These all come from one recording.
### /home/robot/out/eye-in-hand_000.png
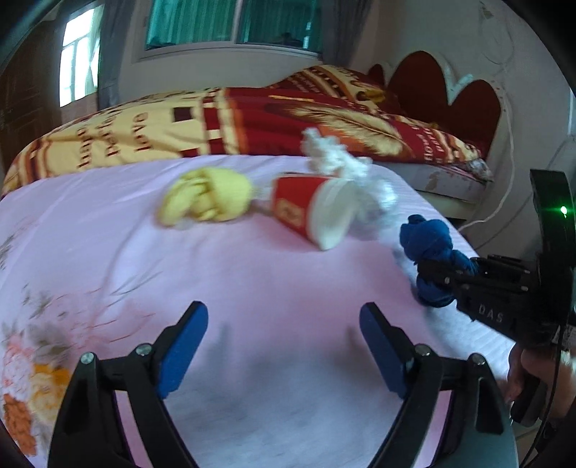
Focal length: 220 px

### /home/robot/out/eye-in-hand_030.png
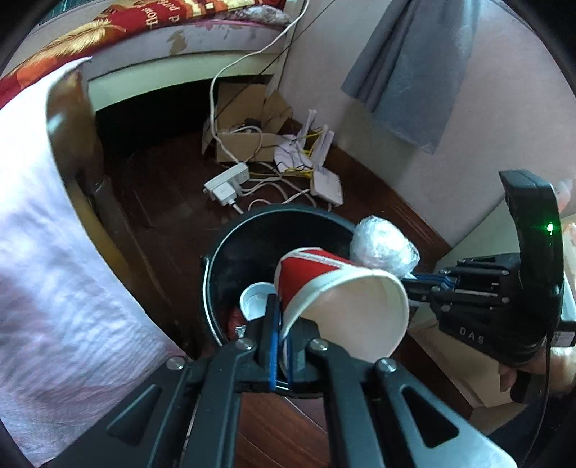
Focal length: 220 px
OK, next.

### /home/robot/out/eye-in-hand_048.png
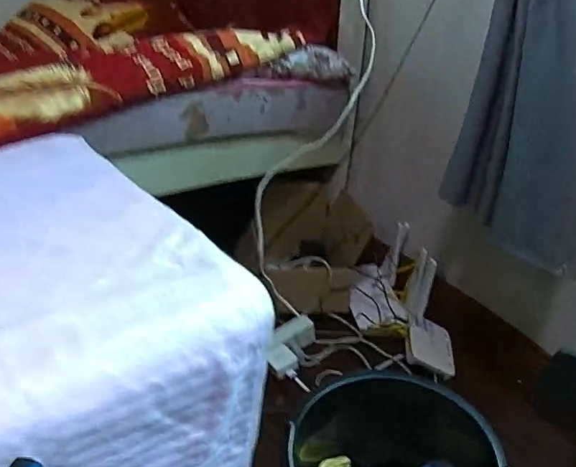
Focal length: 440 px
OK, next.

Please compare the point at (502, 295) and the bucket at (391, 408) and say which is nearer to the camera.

the bucket at (391, 408)

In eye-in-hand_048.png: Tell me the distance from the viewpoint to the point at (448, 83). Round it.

about 91 cm

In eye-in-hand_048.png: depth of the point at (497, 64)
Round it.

about 66 cm

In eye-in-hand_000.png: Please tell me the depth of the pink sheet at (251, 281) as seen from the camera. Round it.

about 18 cm

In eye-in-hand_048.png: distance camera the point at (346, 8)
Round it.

about 101 cm

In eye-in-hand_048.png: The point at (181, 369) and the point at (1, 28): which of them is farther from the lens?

the point at (1, 28)

